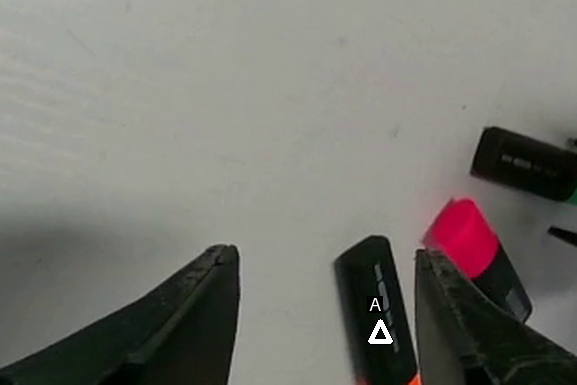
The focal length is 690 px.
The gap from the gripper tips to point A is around 150 mm.
